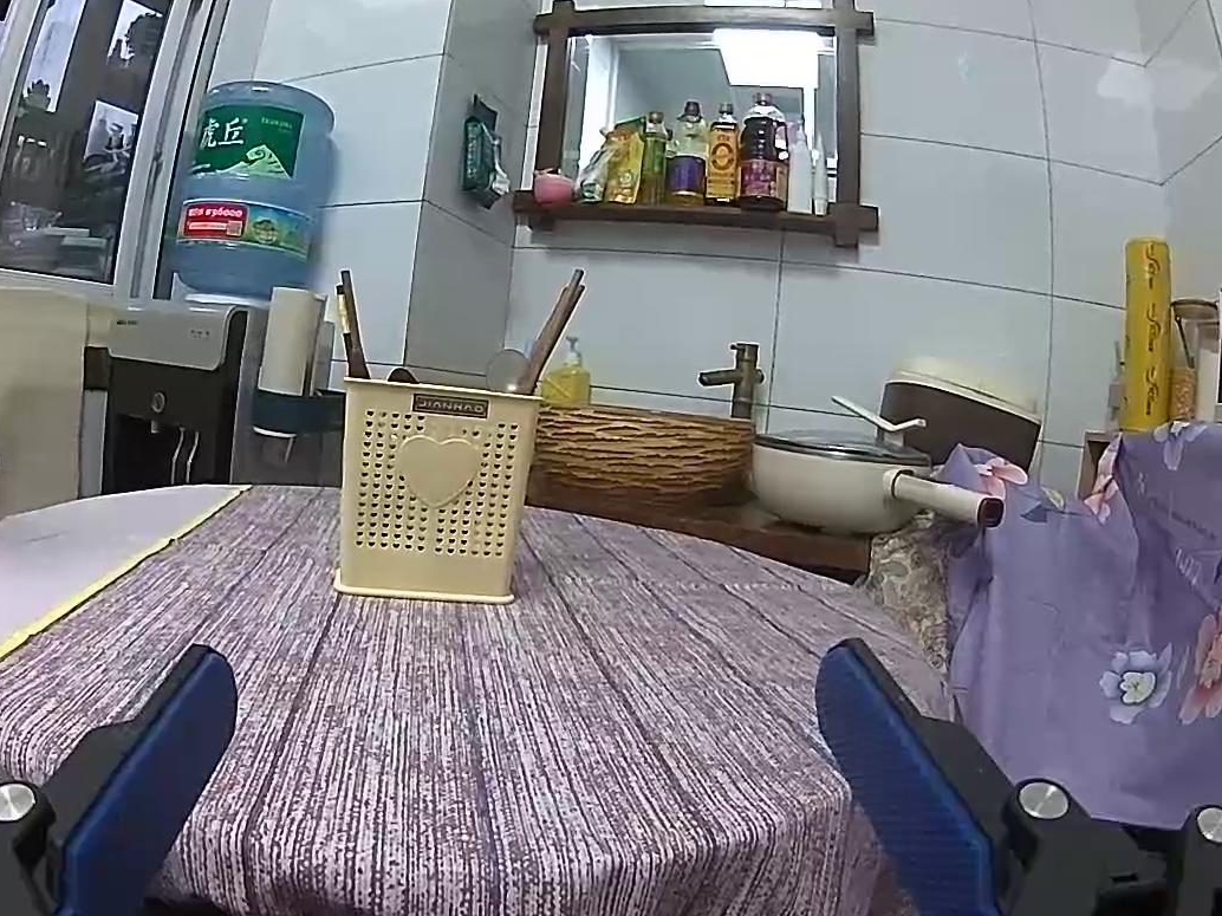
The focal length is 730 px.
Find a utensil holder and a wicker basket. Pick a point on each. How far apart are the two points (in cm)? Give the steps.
Utensil holder: at (435, 463), depth ≈ 51.2 cm
Wicker basket: at (585, 448), depth ≈ 111.6 cm
Gap across the image ≈ 15.5 cm
Depth gap = 111.6 − 51.2 = 60.4 cm
Straight-line distance = √(gap across the image² + depth gap²) = √(15.5² + 60.4²) = 62.4 cm
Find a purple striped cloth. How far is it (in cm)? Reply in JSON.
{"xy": [579, 800], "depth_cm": 26.7}
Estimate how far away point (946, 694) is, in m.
0.422
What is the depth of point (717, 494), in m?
1.146
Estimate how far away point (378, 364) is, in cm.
128.6
